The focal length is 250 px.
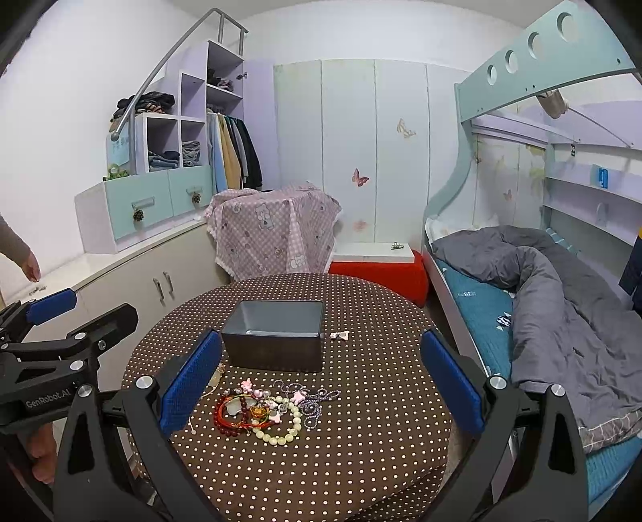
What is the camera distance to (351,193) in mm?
1764

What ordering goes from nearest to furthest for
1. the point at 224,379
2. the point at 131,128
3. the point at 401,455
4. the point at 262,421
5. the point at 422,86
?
the point at 401,455
the point at 262,421
the point at 224,379
the point at 131,128
the point at 422,86

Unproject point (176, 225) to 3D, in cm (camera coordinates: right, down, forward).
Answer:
(-71.2, -18.3, 107.4)

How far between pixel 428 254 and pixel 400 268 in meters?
0.248

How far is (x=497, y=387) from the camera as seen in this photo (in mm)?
58

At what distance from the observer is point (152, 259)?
82.9 cm

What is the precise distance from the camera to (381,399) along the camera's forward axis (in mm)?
275

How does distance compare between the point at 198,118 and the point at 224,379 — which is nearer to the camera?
the point at 224,379

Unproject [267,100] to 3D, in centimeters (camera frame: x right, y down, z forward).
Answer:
(-39.0, -118.2, 151.9)

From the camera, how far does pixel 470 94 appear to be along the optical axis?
108.6 centimetres

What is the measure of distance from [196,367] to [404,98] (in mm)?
1914

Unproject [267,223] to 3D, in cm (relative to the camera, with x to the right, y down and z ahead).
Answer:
(-25.8, -18.9, 118.9)

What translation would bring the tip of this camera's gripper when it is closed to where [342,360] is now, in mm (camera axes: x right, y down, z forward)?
(32, 110, 221)

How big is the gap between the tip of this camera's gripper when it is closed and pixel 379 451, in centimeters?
19.3

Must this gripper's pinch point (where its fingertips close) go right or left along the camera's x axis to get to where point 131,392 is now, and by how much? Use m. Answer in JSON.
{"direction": "left", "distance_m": 0.061}

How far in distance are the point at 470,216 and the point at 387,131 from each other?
88.4cm

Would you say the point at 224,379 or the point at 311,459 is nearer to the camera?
the point at 311,459

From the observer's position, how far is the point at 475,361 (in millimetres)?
686

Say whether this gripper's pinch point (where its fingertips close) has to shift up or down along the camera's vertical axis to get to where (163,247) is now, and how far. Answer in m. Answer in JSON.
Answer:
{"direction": "up", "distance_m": 0.097}

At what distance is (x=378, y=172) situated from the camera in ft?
5.478

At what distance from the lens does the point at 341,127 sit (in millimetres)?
1592

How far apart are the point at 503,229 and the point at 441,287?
0.651m

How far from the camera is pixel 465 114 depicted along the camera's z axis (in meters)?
1.255

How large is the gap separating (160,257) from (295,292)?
68.4cm

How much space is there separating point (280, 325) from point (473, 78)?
1.666m

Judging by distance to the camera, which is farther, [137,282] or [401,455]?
[137,282]

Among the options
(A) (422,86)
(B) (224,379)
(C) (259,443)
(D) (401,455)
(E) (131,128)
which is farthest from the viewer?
(A) (422,86)
